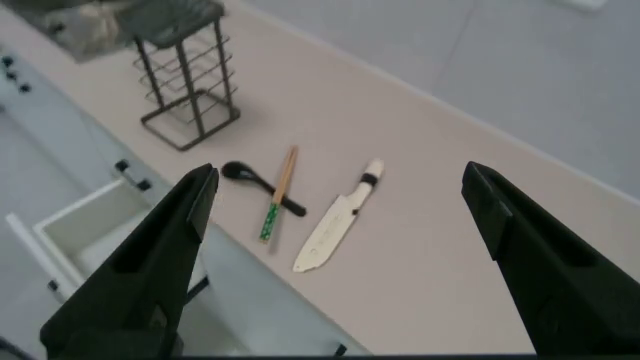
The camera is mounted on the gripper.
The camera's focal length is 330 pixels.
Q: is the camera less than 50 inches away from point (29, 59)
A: Yes
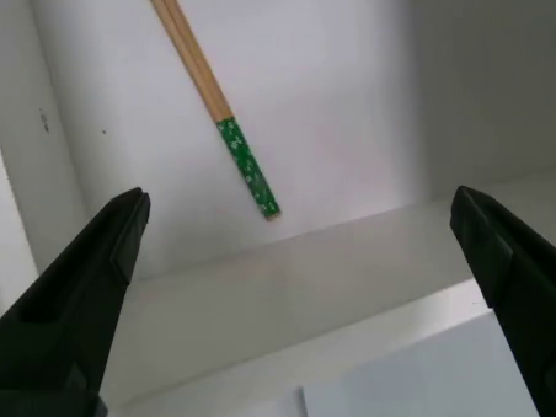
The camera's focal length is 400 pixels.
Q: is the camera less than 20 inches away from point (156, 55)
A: Yes
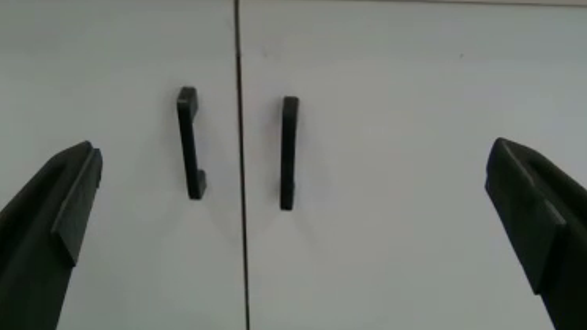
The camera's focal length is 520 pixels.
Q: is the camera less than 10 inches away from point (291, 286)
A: No
